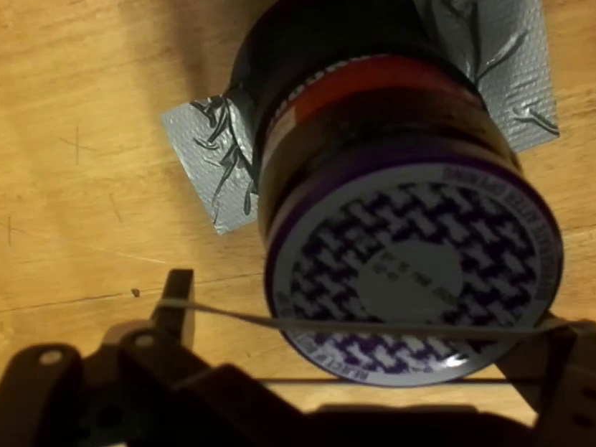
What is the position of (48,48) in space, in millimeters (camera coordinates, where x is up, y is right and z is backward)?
(78, -111, -222)

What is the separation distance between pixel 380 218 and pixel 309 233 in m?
0.02

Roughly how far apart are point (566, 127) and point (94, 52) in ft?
0.70

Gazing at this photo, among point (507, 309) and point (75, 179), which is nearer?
point (507, 309)

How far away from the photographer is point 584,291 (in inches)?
11.78

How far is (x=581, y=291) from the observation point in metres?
0.30

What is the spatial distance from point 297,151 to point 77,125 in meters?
0.15

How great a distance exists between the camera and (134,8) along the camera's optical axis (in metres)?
0.21

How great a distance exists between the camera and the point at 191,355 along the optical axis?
109 mm

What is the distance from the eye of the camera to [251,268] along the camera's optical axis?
288 mm

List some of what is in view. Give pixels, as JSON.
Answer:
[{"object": "thin pale rubber band", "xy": [406, 328]}]

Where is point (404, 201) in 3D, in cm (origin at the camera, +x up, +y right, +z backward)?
(0.5, 2.3, -11.9)

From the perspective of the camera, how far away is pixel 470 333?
0.13 m

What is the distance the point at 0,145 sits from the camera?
9.64 inches

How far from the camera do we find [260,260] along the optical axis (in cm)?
28.5

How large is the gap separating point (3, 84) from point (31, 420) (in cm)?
19.7

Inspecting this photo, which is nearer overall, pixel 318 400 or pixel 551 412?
pixel 551 412

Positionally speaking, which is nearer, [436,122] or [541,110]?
[436,122]
